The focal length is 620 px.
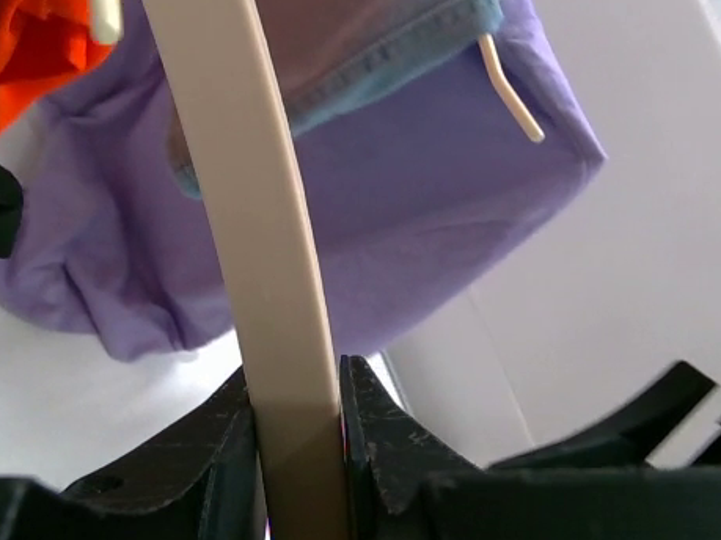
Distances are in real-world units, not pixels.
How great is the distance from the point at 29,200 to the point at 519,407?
0.690 m

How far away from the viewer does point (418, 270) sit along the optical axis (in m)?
0.432

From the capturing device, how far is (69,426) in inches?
20.29

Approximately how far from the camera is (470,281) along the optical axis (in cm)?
43.3

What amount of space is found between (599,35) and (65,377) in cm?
72.9

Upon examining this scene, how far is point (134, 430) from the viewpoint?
22.06 inches

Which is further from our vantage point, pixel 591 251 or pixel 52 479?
pixel 591 251

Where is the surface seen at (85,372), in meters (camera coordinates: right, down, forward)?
(-0.253, 0.094, 0.547)

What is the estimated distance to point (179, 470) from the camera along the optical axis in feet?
0.256

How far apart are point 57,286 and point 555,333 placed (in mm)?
635

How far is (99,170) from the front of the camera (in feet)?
1.963

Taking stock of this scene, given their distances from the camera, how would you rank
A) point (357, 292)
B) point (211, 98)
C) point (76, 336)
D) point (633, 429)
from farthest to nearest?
point (76, 336), point (357, 292), point (633, 429), point (211, 98)

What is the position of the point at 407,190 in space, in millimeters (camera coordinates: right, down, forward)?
(33, -56, 441)

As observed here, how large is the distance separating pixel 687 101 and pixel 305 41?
23.47 inches

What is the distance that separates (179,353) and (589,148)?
44.9 cm

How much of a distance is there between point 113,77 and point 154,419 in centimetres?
33.7

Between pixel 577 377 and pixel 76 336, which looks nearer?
pixel 76 336

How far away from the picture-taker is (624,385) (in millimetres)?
828

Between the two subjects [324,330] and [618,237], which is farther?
[618,237]

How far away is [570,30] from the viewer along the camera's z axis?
80.5 cm

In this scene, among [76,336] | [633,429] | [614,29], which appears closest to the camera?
[633,429]

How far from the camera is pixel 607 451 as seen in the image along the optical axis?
0.285 meters

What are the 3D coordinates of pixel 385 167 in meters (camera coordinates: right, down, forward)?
(0.018, -0.075, 0.455)
